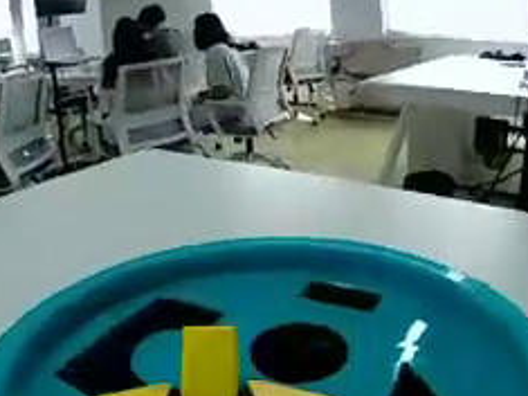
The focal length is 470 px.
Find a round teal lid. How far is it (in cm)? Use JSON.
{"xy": [481, 376], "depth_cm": 12.4}
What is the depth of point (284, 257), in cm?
21.3
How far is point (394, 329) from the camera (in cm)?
15.8
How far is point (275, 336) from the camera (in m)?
0.165
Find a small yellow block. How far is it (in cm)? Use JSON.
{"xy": [212, 372], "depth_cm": 11.7}
